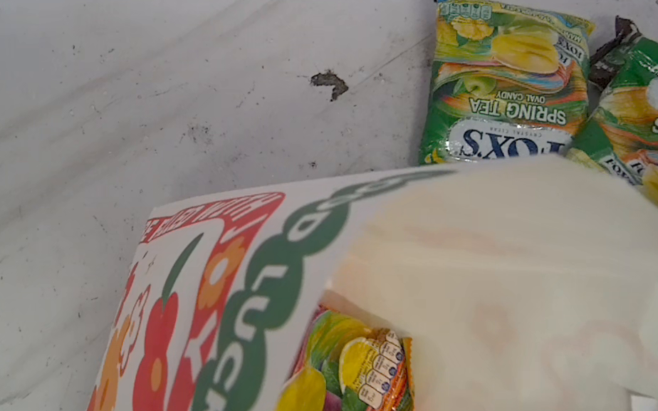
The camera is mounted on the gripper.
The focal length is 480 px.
1. I'm trying to tell which is farther from the camera, pixel 105,120 or pixel 437,1.
Pixel 437,1
2. How far from the camera would you say pixel 93,47 is? Measure in mm.
About 400 millimetres
3. Could you check which is nearer to the camera, pixel 406,391 or pixel 553,64?
Pixel 406,391
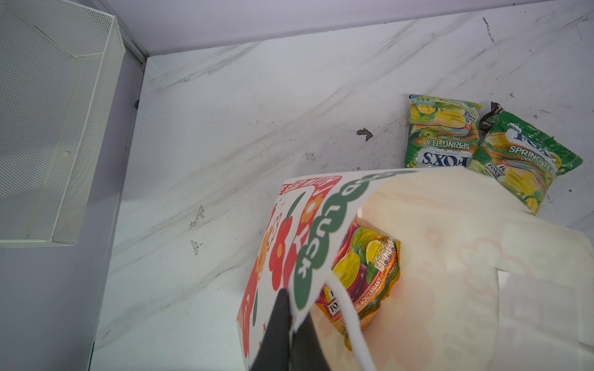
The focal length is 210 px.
4. I'm trying to tell which is farther from the camera, pixel 529,100 or pixel 292,239.
Pixel 529,100
5. How far from the camera would you say pixel 144,77 is? Measure in mm.
About 537 millimetres
